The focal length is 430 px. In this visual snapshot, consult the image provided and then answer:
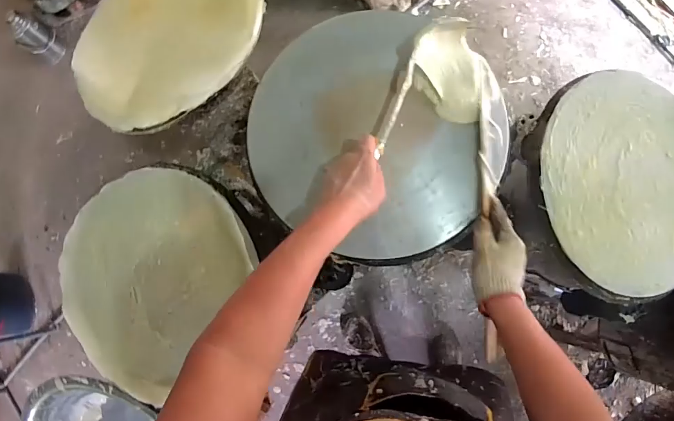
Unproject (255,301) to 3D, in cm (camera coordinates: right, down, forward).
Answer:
(-7.4, 8.3, 37.4)

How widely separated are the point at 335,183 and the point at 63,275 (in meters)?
0.523

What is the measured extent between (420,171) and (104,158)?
144.7 cm

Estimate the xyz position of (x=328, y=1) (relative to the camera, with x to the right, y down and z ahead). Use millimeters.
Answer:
(-48, -860, 1607)

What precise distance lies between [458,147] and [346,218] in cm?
23.3

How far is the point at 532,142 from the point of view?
0.604 metres

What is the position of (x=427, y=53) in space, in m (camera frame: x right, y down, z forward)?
(0.135, -0.236, 0.599)

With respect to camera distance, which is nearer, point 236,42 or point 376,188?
point 376,188

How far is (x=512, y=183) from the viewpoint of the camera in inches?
33.05

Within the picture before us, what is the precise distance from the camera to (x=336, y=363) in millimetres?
823

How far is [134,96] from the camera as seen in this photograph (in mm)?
636

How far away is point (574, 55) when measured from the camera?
1463mm

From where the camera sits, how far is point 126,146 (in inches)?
62.45

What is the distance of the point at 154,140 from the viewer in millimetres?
1580

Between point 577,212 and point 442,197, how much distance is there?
21.9 centimetres

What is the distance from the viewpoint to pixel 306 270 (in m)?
0.433

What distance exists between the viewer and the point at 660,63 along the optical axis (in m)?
1.419

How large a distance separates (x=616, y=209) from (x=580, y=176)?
84mm

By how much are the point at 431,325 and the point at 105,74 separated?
1199 mm
